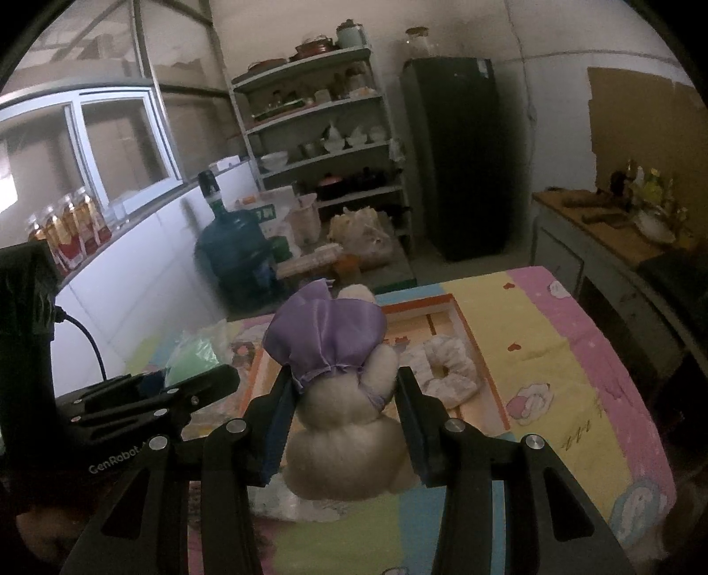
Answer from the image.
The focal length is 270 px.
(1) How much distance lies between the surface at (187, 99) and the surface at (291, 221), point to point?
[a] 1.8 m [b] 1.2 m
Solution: [b] 1.2 m
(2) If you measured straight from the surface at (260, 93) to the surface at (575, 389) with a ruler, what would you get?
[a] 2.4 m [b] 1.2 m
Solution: [a] 2.4 m
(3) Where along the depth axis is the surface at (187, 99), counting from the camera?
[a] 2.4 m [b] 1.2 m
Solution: [b] 1.2 m
